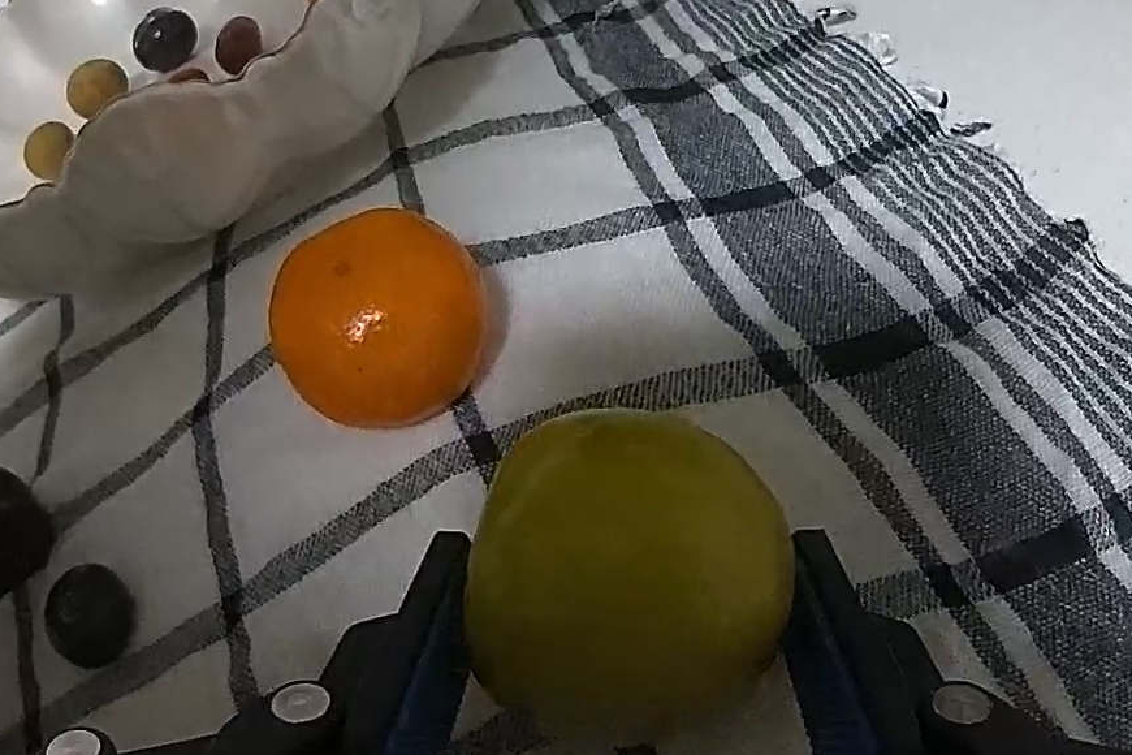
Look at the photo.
Suppose the left side of the image were blacked out. Would the part of the white scalloped bowl at pixel (324, 81) be hidden?
=> yes
Would you advise leaving a bigger empty area for the dark fruit at pixel (85, 604) than for the yellow-green fruit at pixel (627, 579) on a desk?
=> no
To centre the white scalloped bowl at pixel (324, 81) in the photo, should the white scalloped bowl at pixel (324, 81) be slid right or left, as seen from the camera?
=> right
Suppose a detector swapped the horizontal pixel positions of the yellow-green fruit at pixel (627, 579) and the dark fruit at pixel (85, 604), with x growing rightward. Would the x-value it gives the yellow-green fruit at pixel (627, 579) be too small or too large?
=> too small
On which side should I place a label so it sits over the dark fruit at pixel (85, 604), right or left?
=> left
